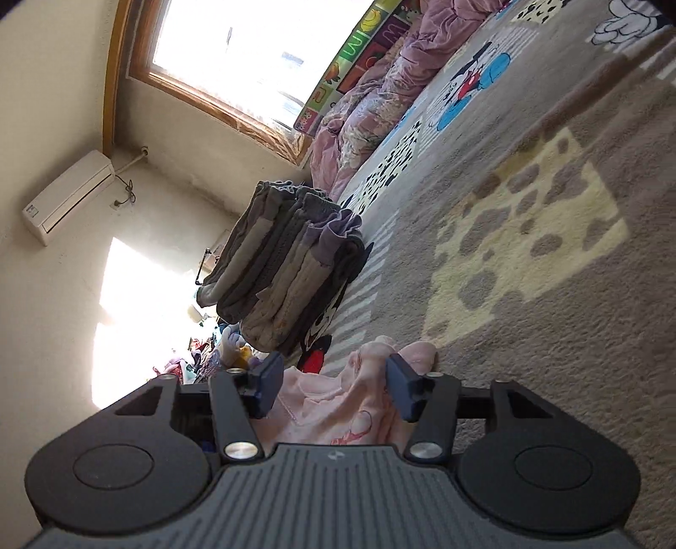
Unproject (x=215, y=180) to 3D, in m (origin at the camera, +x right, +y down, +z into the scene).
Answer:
(-0.873, -0.781, 2.134)

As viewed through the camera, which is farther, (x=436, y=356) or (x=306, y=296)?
(x=306, y=296)

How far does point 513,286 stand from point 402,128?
0.84 meters

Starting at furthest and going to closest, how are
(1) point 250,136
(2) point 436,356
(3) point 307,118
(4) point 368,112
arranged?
1. (1) point 250,136
2. (3) point 307,118
3. (4) point 368,112
4. (2) point 436,356

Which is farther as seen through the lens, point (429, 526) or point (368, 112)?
point (368, 112)

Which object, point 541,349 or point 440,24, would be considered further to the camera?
point 440,24

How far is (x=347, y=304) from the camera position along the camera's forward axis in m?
0.35

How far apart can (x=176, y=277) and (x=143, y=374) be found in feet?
2.22

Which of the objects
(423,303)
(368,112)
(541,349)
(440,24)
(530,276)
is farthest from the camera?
(368,112)

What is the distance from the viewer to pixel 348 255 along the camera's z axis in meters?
0.43

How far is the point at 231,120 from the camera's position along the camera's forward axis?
1.72 metres

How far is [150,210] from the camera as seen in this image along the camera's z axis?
201.4cm

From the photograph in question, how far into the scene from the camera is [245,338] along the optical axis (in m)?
0.49

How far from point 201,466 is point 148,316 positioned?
196.6cm

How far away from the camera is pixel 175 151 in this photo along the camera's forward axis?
6.630ft

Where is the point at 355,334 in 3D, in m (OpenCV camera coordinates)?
(0.021, 0.045, 0.290)

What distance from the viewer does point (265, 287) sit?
1.555 ft

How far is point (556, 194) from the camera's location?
13.6cm

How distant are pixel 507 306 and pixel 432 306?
68 millimetres

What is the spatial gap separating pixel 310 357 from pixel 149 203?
7.401ft

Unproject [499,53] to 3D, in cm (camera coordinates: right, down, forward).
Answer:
(27.1, -37.9, 35.5)

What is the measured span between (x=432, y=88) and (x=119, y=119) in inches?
98.38

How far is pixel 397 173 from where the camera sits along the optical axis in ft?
1.76
